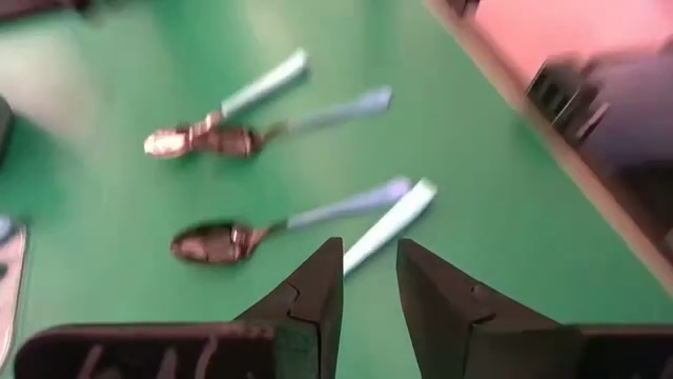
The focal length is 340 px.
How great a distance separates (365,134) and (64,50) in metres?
0.418

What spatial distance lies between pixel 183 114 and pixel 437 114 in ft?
0.888

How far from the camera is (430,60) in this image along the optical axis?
38.3 centimetres

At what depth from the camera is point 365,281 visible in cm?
26.5

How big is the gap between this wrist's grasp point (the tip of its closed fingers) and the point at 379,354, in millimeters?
161

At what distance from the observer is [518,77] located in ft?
1.184

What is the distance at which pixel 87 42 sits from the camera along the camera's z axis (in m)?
0.445

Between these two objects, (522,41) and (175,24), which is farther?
(175,24)

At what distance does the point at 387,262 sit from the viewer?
0.271 m

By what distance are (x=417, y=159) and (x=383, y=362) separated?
175 mm

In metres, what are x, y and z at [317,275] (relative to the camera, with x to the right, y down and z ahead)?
(-0.005, 0.019, 0.077)

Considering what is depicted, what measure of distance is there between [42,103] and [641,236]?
2.021 feet

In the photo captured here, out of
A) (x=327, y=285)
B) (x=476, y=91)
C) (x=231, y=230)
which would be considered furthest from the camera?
(x=476, y=91)

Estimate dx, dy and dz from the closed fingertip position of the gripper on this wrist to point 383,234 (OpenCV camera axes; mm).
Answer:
(25, 14, 165)

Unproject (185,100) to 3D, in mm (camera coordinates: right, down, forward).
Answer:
(-172, -103, 379)

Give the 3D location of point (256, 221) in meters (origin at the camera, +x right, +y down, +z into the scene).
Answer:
(-0.073, 0.025, 0.298)

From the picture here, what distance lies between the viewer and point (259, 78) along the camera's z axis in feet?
1.273

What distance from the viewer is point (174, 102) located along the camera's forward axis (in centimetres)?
37.9

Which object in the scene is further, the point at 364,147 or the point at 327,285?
the point at 364,147

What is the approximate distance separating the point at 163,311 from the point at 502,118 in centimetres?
34.8

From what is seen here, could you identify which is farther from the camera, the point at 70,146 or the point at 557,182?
the point at 70,146

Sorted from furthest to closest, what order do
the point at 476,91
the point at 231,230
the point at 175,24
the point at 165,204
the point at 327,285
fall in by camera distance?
the point at 175,24, the point at 476,91, the point at 165,204, the point at 231,230, the point at 327,285

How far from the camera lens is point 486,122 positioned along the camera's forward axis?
333mm

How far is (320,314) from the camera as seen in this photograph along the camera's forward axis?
0.060m

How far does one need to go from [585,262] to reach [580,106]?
0.472 ft

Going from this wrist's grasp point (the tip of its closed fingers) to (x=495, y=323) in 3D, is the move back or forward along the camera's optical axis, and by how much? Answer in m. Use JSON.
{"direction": "back", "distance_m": 0.053}

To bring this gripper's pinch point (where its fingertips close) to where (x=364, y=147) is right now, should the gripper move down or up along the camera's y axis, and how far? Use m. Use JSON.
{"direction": "up", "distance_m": 0.062}
